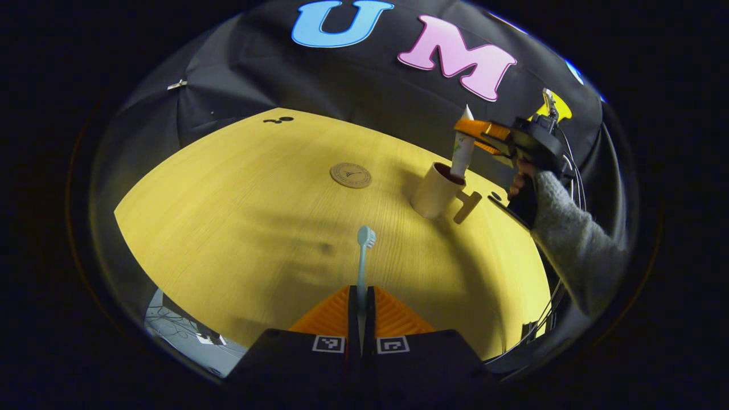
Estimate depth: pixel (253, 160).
Pixel (253, 160) sits about 32.4 centimetres away.

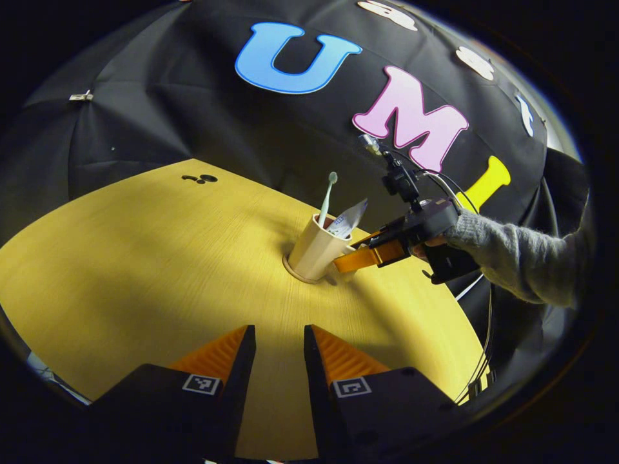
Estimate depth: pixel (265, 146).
Pixel (265, 146) sits about 56.5 centimetres away.

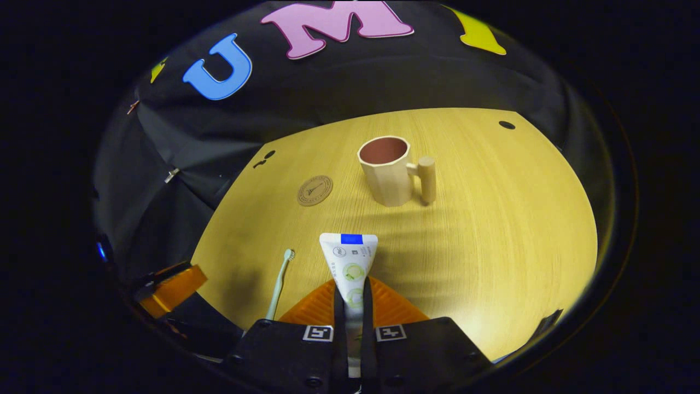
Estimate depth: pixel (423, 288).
Pixel (423, 288) sits about 18.7 centimetres away.

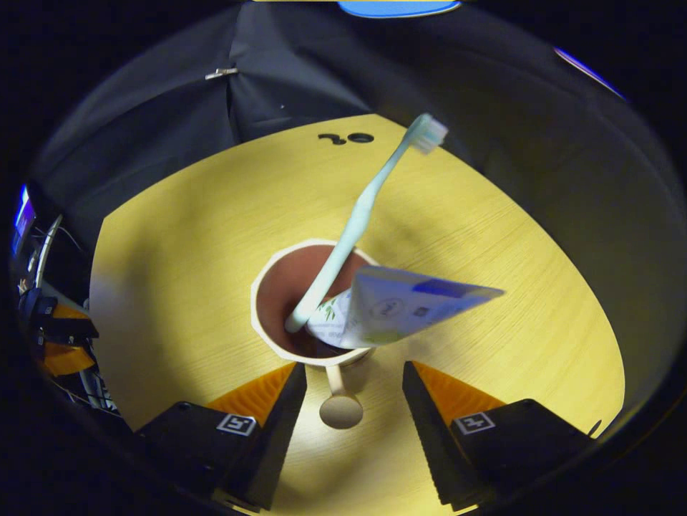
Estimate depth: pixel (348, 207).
Pixel (348, 207) sits about 30.3 centimetres away.

